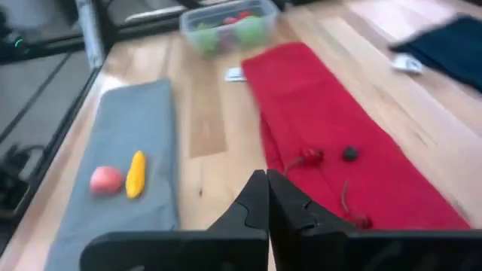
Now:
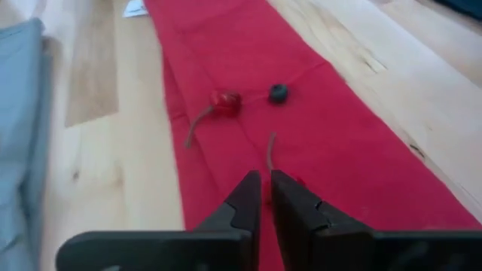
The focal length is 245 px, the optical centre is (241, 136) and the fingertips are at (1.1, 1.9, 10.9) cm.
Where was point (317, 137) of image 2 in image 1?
[380, 189]
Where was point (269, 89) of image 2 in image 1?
[344, 150]
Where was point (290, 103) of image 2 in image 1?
[359, 162]
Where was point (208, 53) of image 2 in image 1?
[295, 116]
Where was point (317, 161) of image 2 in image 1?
[380, 206]
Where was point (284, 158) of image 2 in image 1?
[355, 201]
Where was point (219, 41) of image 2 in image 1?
[303, 107]
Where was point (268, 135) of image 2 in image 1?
[342, 183]
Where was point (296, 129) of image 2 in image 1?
[364, 182]
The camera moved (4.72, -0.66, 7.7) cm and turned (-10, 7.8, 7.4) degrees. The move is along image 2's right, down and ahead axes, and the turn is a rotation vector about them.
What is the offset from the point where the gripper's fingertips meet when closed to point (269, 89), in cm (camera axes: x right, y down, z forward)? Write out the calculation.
Same point in image 1: (344, 150)
Lens distortion: small
Without the rotation = (344, 150) rotated by (10, -7.8, -7.4) degrees = (306, 97)
Disparity in x = 306 - 269 = 37 px
Pixels from centre = 306 - 241 = 65 px
Depth = (focal length * move right - pixels from centre * move ahead) / disparity = (245 * 4.72 - 65 * 7.7) / 37 = (1156.4 - 500.5) / 37 = 655.9 / 37 = 17.7 cm
Right of the camera = (x - centre x) * depth / focal length = (269 - 241) * 17.7 / 245 = 2.0 cm
Down from the camera = (y - centre y) * depth / focal length = (89 - 136) * 17.7 / 245 = -3.4 cm
From the fingertips = (right, down, depth) - fingertips = (2.0, -3.4, 17.7) - (1.1, 1.9, 10.9) = (0.9, -5.3, 6.8) cm
Between the fingers? no
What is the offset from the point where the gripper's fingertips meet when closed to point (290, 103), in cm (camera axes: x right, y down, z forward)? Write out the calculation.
Same point in image 1: (359, 162)
Lens distortion: small
Without the rotation = (359, 162) rotated by (10, -7.8, -7.4) degrees = (320, 106)
Disparity in x = 320 - 290 = 30 px
Pixels from centre = 320 - 241 = 79 px
Depth = (focal length * move right - pixels from centre * move ahead) / disparity = (245 * 4.72 - 79 * 7.7) / 30 = (1156.4 - 608.3) / 30 = 548.1 / 30 = 18.3 cm
Right of the camera = (x - centre x) * depth / focal length = (290 - 241) * 18.3 / 245 = 3.7 cm
Down from the camera = (y - centre y) * depth / focal length = (103 - 136) * 18.3 / 245 = -2.5 cm
From the fingertips = (right, down, depth) - fingertips = (3.7, -2.5, 18.3) - (1.1, 1.9, 10.9) = (2.6, -4.4, 7.4) cm
Between the fingers? no
